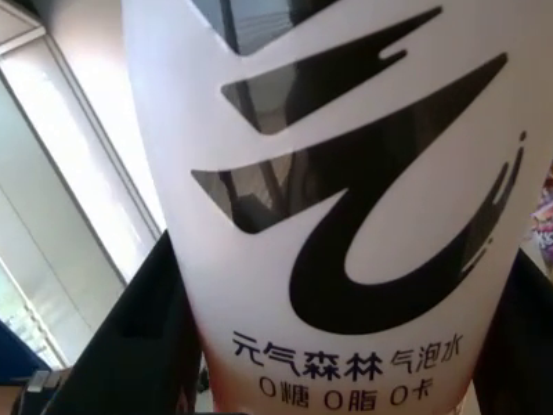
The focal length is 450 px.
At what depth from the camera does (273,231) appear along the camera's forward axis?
6.5 centimetres

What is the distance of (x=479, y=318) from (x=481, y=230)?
0.021 metres

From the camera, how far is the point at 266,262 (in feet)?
0.222

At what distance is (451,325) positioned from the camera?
74 millimetres

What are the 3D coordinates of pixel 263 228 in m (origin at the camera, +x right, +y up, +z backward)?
(-0.002, -0.003, -0.065)

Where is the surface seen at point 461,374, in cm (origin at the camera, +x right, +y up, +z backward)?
(3.5, -3.2, -8.4)

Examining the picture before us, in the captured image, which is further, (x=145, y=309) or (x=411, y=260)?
(x=145, y=309)

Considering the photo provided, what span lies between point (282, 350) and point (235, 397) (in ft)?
0.066

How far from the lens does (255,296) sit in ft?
0.235

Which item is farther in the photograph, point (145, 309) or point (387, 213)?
point (145, 309)

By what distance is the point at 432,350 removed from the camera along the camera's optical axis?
76 mm

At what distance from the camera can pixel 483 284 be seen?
72mm

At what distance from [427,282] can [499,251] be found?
0.013 meters

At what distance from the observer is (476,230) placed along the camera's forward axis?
65mm

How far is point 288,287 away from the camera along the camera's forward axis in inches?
2.72

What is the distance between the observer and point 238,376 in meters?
0.084

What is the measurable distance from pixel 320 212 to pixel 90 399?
0.151 ft

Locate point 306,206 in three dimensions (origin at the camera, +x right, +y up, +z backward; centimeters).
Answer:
(0.4, 0.0, -6.2)

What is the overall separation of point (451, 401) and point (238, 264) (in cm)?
5.3

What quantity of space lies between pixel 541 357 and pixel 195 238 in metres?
0.062
